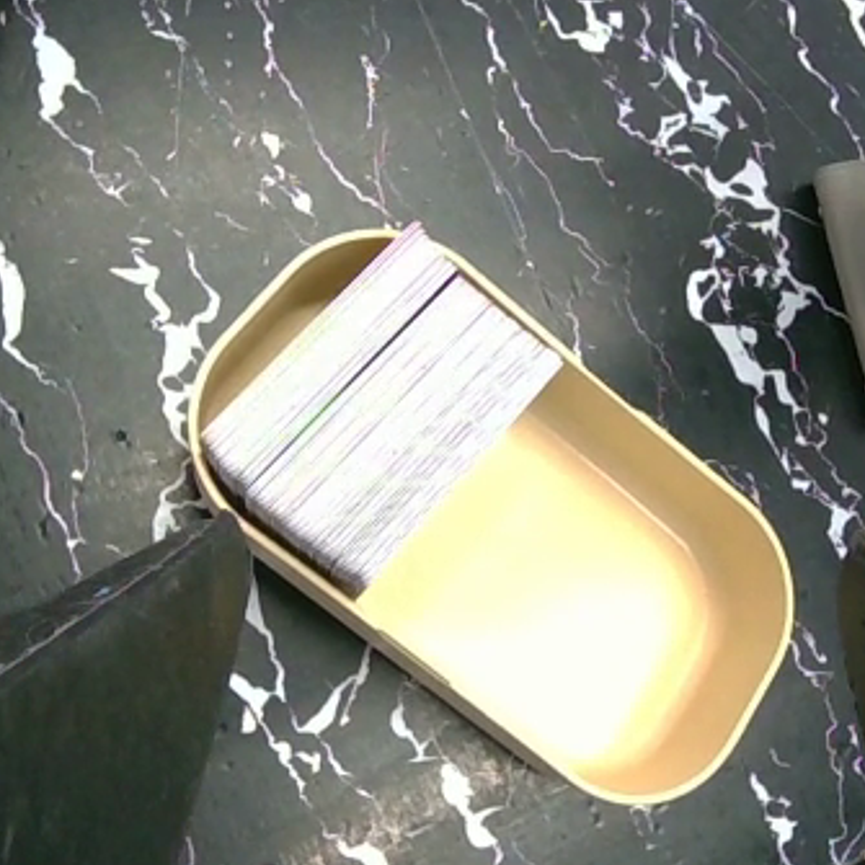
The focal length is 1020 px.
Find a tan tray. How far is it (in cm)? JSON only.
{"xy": [595, 595], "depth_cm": 33.5}
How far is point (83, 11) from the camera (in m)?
0.321
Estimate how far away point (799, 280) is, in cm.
39.5
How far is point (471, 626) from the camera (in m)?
0.319
